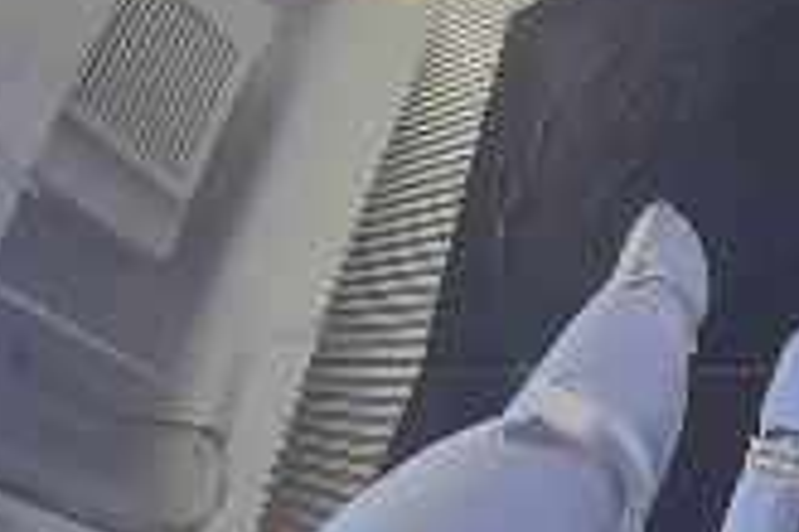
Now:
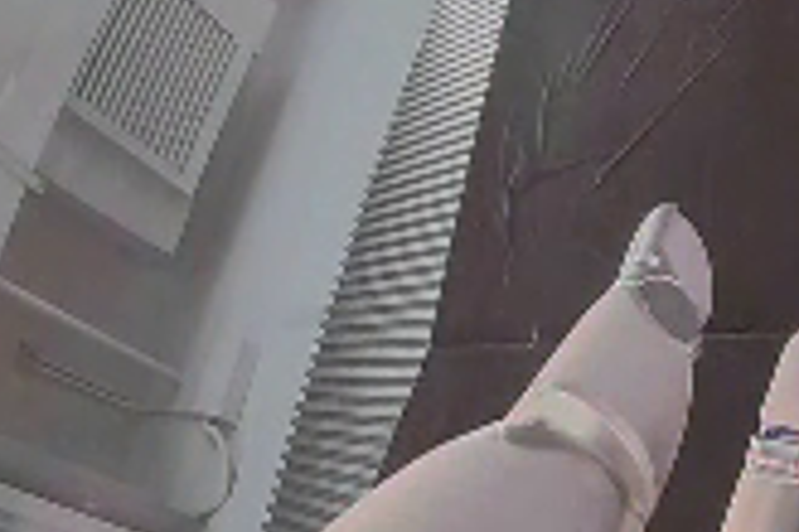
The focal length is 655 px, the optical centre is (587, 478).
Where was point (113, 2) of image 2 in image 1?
[114, 7]
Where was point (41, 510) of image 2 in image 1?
[28, 515]
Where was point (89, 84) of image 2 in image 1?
[88, 88]
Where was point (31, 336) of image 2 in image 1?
[25, 339]
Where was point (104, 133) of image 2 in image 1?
[101, 137]
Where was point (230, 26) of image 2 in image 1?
[229, 35]
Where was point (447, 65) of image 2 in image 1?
[446, 84]
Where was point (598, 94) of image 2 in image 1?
[595, 121]
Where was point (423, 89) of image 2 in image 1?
[422, 107]
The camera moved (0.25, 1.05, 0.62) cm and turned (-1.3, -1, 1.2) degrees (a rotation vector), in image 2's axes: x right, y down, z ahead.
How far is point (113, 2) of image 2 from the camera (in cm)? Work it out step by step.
Match in image 1: (114, 7)
Lens distortion: too large to triangulate
Estimated depth ≈ 159.8 cm
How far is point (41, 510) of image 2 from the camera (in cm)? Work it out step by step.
Match in image 1: (28, 515)
Lens distortion: too large to triangulate
Estimated depth ≈ 162.3 cm
